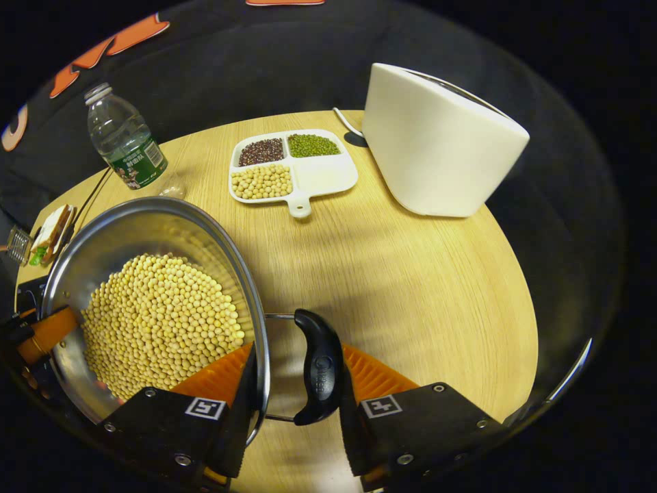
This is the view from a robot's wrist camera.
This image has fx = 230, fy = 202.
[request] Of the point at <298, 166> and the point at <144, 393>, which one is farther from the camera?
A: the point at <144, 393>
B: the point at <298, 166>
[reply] B: the point at <298, 166>
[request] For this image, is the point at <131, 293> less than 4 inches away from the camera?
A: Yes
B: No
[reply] B: No
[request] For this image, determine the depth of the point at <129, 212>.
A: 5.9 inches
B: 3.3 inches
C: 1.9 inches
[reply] A: 5.9 inches
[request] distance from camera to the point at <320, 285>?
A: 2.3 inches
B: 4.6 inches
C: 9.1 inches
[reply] C: 9.1 inches
